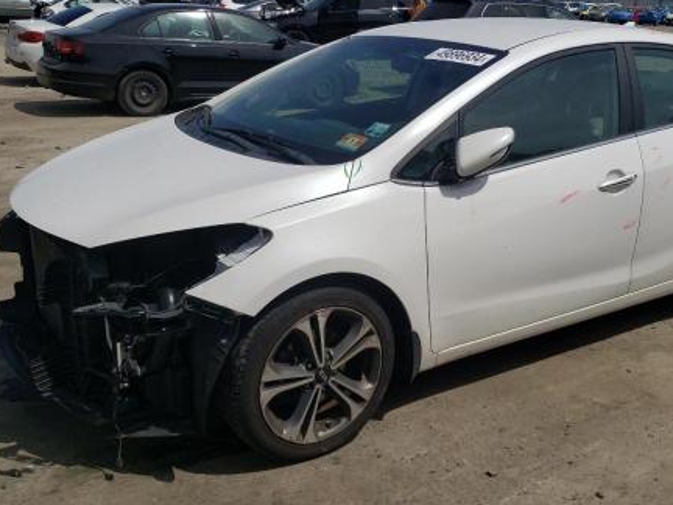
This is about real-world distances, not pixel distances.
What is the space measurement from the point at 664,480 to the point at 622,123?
1.71 m

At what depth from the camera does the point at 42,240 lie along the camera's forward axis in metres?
3.70

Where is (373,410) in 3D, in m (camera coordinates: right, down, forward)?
(0.15, 0.64, 3.64)

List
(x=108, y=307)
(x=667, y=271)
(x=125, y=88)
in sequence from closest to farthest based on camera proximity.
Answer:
(x=108, y=307) → (x=667, y=271) → (x=125, y=88)

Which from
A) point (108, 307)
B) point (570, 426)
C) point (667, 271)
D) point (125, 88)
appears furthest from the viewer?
point (125, 88)

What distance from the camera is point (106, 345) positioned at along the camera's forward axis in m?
3.30

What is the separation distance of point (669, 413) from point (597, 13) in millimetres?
60880

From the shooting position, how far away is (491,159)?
3.59 metres

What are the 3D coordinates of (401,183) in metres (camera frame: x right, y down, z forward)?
(0.26, -0.28, 3.54)

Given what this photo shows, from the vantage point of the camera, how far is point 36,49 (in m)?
14.4

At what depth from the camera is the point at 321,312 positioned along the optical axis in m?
3.36

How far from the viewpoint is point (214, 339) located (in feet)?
10.5

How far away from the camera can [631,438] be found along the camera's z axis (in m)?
3.69

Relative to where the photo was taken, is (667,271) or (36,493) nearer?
(36,493)

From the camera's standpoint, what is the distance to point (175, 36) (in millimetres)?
12201

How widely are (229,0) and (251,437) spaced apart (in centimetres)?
3500

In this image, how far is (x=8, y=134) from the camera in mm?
10544

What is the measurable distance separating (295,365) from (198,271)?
1.66 feet

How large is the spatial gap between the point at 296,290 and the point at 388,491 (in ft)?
2.67

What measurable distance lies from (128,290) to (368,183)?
98 cm

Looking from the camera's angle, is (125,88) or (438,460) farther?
(125,88)

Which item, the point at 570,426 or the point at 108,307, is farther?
the point at 570,426

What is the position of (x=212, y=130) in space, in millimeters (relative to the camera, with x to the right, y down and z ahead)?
(-578, -573, 4222)
